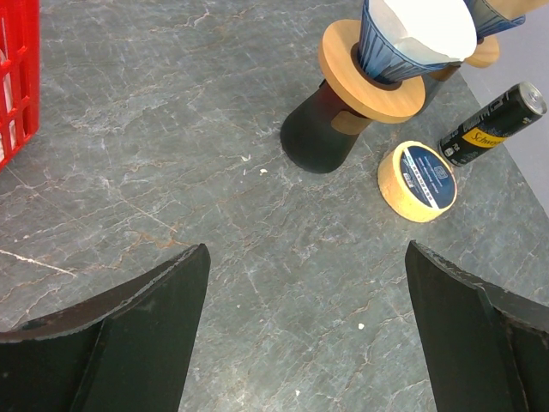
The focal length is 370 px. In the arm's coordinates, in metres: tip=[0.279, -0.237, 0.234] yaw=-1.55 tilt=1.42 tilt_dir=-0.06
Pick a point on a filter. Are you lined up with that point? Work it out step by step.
Filter: at (406, 51)
Spot straight below the gripper: (199, 342)
Offset right in the picture ≈ 0.093 m
Offset up in the picture ≈ 0.194 m
Picture right, in the arm's axes = (cos(yaw), sin(yaw)) = (cos(-1.55), sin(-1.55)) = (0.021, -1.000)
Picture up, in the arm's axes = (-sin(yaw), cos(yaw)) = (1.000, 0.021)
Move = offset right × picture right + offset up × picture up = 0.093 × (0.021, -1.000) + 0.194 × (1.000, 0.021) = (0.196, -0.089) m
Target = tip + move = (0.279, -0.237) + (0.196, -0.089) = (0.475, -0.326) m
Distance to move = √(0.196² + (-0.089)²) = 0.215 m
Lined up (within 0.02 m)? 0.215 ≥ 0.02, so no
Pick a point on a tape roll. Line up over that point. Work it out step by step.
Tape roll: at (416, 179)
Spot straight below the gripper: (199, 342)
Offset right in the picture ≈ 0.236 m
Offset up in the picture ≈ 0.209 m
Picture right, in the arm's axes = (cos(yaw), sin(yaw)) = (cos(-1.55), sin(-1.55)) = (0.021, -1.000)
Picture up, in the arm's axes = (-sin(yaw), cos(yaw)) = (1.000, 0.021)
Move = offset right × picture right + offset up × picture up = 0.236 × (0.021, -1.000) + 0.209 × (1.000, 0.021) = (0.214, -0.232) m
Target = tip + move = (0.279, -0.237) + (0.214, -0.232) = (0.493, -0.469) m
Distance to move = √(0.214² + (-0.232)²) = 0.316 m
Lined up before the move (within 0.02 m)? 0.316 ≥ 0.02, so no
